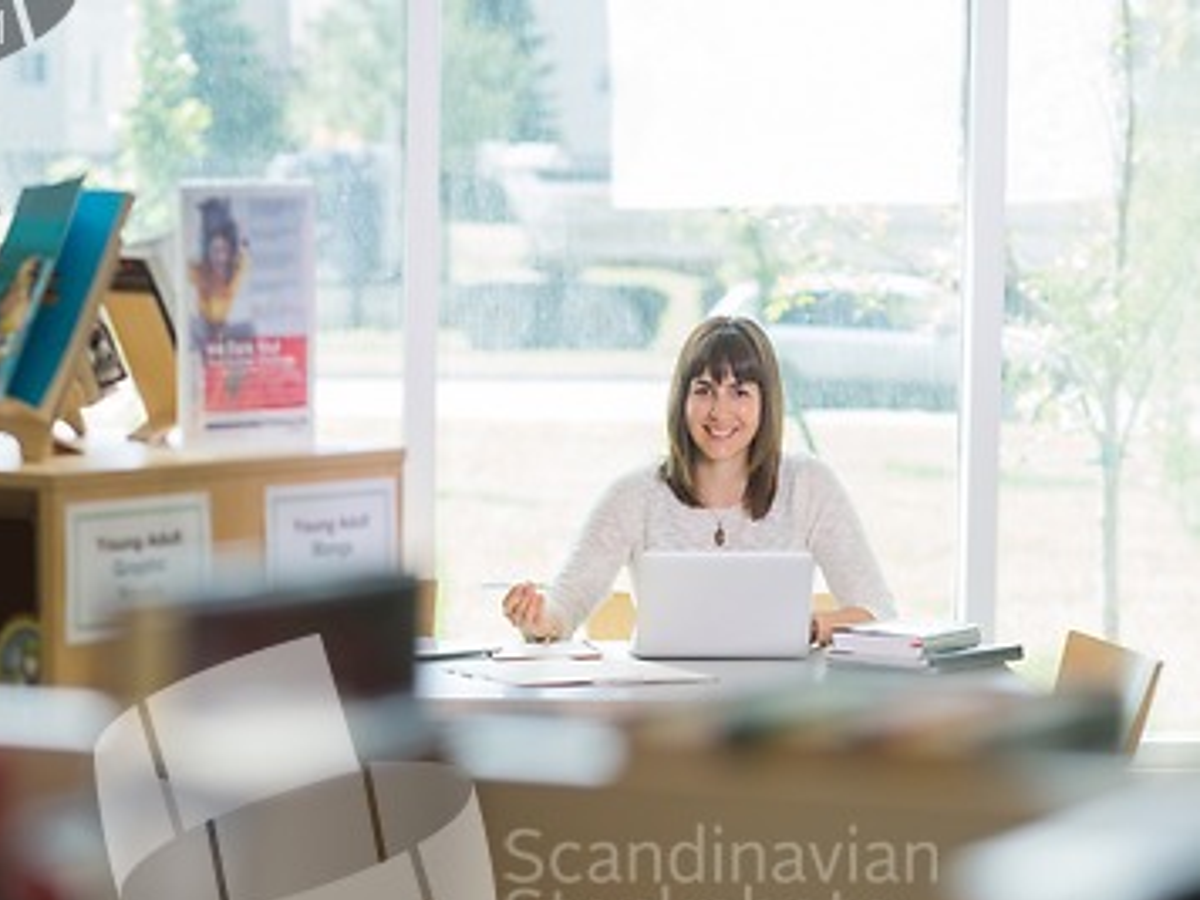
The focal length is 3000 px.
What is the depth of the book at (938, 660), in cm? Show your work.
Opposite edges: (828, 661), (1024, 656)
Real size ≈ 32.7 cm
Size in the image = √((1024 − 828)² + (661 − 656)²) = 196 px
Distance = focal length × real size / size in the image = 3000 × 32.7 / 196 = 500.5 cm
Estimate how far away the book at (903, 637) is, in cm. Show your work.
Opposite edges: (828, 641), (981, 641)
Real size ≈ 25.7 cm
Size in the image = 981 − 828 = 153 px
Distance = focal length × real size / size in the image = 3000 × 25.7 / 153 = 503.9 cm
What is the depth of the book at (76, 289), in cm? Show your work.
Opposite edges: (113, 189), (29, 408)
Real size ≈ 29.3 cm
Size in the image = √((113 − 29)² + (408 − 189)²) = 235 px
Distance = focal length × real size / size in the image = 3000 × 29.3 / 235 = 374.0 cm
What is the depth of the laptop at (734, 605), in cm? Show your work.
Opposite edges: (634, 605), (813, 605)
Real size ≈ 30.4 cm
Size in the image = 813 − 634 = 179 px
Distance = focal length × real size / size in the image = 3000 × 30.4 / 179 = 509.5 cm
